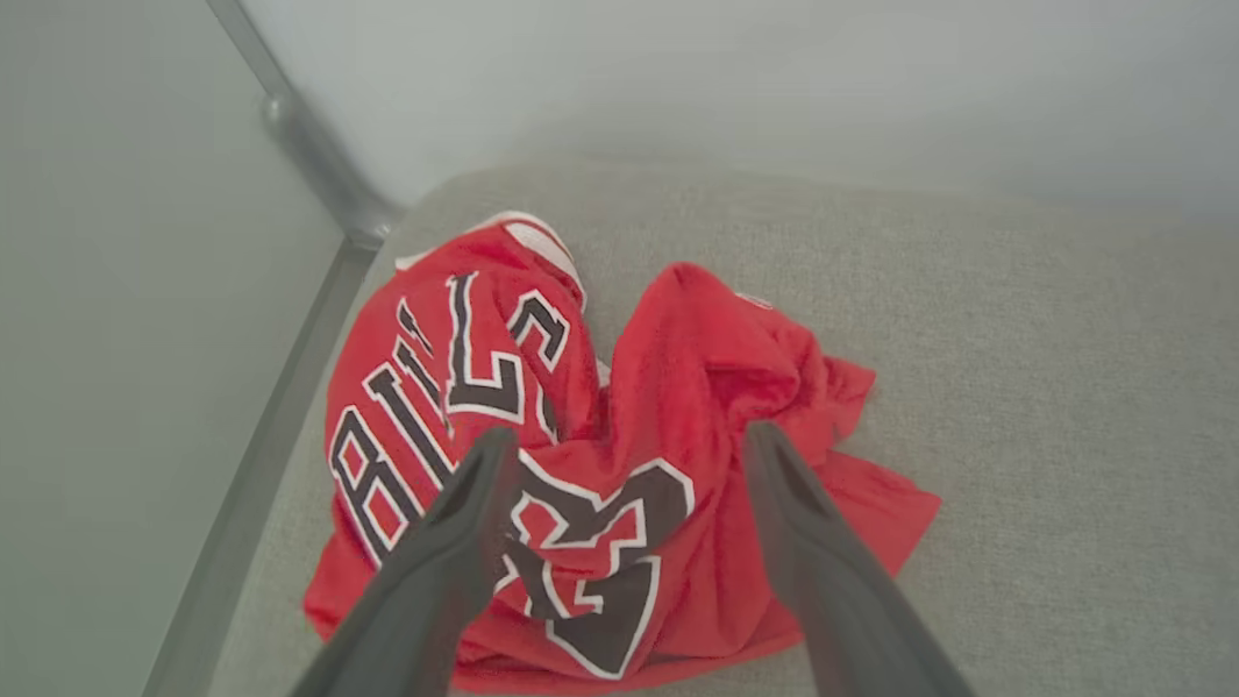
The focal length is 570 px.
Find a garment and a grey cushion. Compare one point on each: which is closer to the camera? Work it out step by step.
Garment: pixel (632, 606), depth ≈ 19.6 cm
Grey cushion: pixel (1139, 403), depth ≈ 26.3 cm
Compare the depths: 19.6 < 26.3
Answer: garment
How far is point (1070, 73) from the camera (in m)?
0.390
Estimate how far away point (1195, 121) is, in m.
0.397
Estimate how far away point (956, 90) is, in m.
0.416
